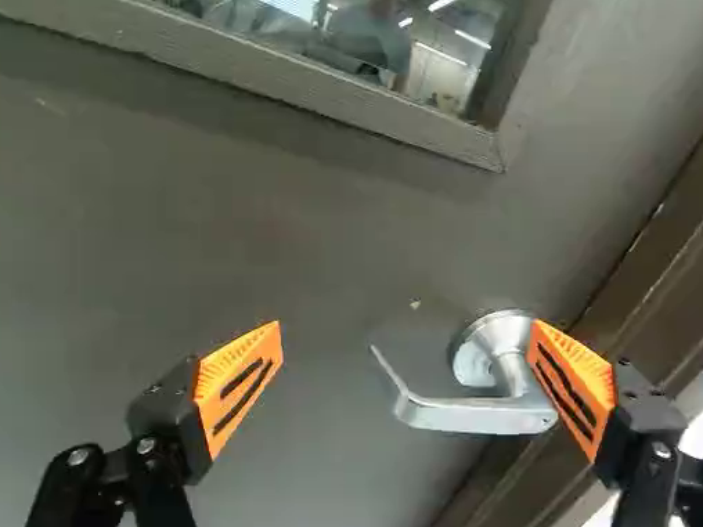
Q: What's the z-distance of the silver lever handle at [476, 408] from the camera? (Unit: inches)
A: The silver lever handle at [476, 408] sits about 8.3 inches away.
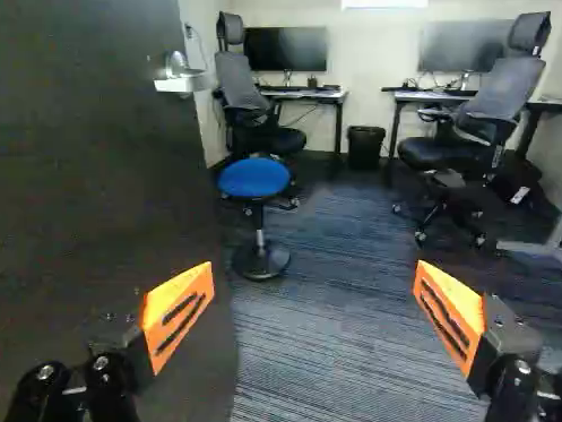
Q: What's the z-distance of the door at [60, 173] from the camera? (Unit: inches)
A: The door at [60, 173] sits about 10.3 inches away.
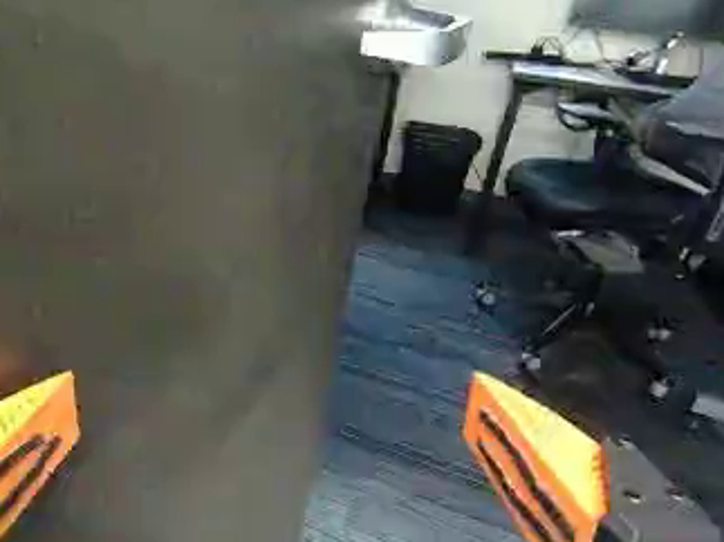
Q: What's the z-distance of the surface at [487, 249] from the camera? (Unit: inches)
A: The surface at [487, 249] sits about 98.8 inches away.
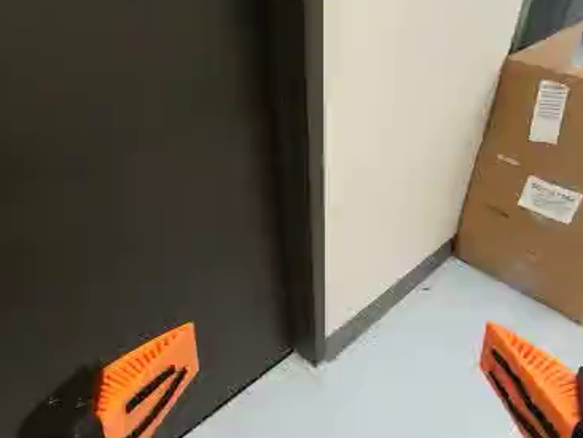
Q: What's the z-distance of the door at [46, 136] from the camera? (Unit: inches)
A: The door at [46, 136] sits about 20.2 inches away.
